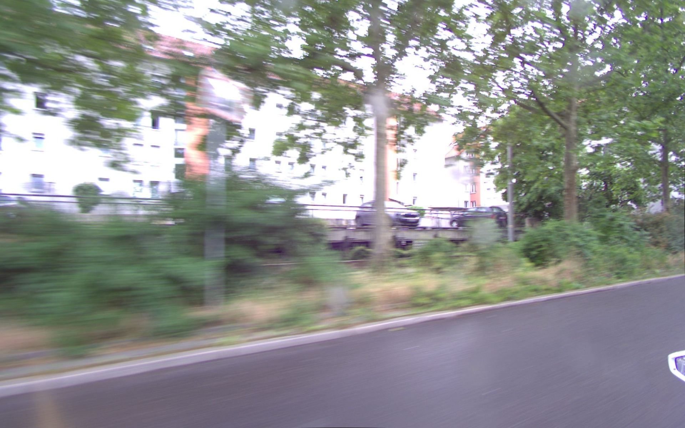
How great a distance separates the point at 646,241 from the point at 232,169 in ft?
44.6

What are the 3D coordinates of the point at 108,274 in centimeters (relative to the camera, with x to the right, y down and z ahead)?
(-283, 66, 422)

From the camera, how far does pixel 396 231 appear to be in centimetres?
1586

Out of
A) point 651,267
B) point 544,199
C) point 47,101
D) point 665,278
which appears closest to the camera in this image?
point 47,101

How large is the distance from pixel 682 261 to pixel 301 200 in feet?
46.8

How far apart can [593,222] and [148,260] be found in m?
11.9

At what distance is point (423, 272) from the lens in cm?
620

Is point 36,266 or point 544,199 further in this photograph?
point 544,199

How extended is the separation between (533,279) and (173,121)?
7753 mm

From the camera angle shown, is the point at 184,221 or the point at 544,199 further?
the point at 544,199

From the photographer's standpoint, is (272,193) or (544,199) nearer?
(272,193)

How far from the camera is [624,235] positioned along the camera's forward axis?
1130 centimetres

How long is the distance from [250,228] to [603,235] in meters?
10.8

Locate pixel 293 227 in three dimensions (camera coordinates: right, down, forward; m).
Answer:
(-0.86, 0.18, 5.90)

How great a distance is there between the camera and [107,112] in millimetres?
6341

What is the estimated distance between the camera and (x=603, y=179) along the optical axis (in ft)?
84.1

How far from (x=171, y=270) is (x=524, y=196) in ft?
71.4

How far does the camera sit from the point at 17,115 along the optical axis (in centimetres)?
866

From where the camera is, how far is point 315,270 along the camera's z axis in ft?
17.1

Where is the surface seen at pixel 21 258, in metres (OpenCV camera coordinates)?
(-3.38, 0.42, 3.67)

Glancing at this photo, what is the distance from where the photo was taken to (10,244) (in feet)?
12.5

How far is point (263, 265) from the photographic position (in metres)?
5.82

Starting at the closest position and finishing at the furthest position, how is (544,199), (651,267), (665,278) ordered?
(665,278), (651,267), (544,199)
